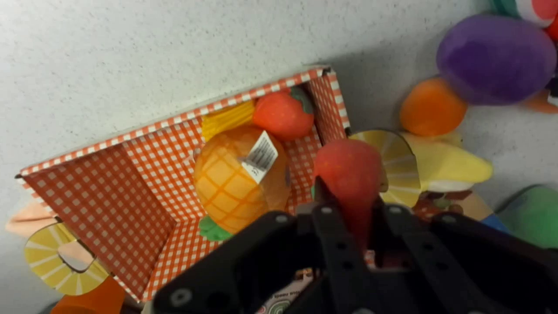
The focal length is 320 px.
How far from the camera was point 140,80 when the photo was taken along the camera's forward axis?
32.1cm

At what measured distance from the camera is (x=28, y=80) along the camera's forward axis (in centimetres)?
32.4

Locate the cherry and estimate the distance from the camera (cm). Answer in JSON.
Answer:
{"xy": [347, 164], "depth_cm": 14.8}

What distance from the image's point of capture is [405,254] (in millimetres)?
98

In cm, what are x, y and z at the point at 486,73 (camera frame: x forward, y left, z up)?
(24.3, -15.6, 6.4)

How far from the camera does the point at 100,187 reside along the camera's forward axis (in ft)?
1.061

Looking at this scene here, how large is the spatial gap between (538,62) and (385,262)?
0.227 metres

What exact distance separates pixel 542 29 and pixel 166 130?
35.7 centimetres

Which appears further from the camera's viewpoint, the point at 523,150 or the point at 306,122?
the point at 523,150

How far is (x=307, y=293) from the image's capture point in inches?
3.46

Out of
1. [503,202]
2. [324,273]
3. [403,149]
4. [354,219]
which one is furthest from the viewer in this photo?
[503,202]

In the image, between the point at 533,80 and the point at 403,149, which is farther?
the point at 533,80

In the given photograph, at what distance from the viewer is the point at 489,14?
256mm

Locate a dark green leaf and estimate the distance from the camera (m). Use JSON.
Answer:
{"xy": [303, 99], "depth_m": 0.276}

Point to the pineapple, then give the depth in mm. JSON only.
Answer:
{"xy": [229, 181], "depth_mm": 248}

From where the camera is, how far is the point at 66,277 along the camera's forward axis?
0.300m

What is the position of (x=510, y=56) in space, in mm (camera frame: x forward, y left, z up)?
(238, -171, 75)

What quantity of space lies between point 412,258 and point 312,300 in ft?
0.105

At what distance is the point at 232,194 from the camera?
25.0 centimetres

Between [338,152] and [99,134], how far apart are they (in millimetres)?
304
